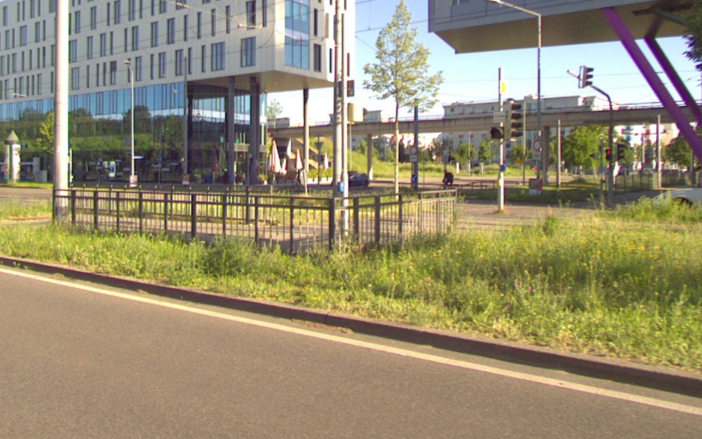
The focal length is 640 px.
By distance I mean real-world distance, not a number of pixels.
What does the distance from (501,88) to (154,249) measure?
14.4 meters

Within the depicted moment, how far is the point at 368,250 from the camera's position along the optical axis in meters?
9.75

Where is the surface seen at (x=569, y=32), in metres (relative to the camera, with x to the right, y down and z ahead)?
(16.64, -14.05, 51.21)

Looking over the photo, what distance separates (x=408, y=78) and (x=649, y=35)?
129 ft

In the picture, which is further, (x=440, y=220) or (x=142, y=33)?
(x=142, y=33)

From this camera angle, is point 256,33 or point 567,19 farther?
point 256,33

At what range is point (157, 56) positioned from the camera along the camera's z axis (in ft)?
219

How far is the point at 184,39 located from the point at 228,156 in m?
13.8

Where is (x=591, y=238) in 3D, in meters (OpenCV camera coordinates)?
(3.19, 0.22, 9.29)

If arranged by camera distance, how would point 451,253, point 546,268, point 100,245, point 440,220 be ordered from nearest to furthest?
1. point 546,268
2. point 451,253
3. point 100,245
4. point 440,220

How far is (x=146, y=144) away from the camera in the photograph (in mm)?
68289

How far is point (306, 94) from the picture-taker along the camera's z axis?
237 feet

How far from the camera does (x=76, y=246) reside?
957 cm

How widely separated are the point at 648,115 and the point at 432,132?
21.0 m

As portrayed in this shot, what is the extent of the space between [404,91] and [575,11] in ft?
85.8

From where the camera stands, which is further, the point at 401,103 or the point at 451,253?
the point at 401,103

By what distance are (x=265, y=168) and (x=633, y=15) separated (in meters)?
43.3

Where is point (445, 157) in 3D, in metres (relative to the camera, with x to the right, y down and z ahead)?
(6.57, -4.33, 46.91)

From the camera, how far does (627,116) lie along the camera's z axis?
63.4 m

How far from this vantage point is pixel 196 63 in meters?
63.5

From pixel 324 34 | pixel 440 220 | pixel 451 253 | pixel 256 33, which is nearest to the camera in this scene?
pixel 451 253

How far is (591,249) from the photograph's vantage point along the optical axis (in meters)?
8.91

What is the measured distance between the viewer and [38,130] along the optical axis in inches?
2326
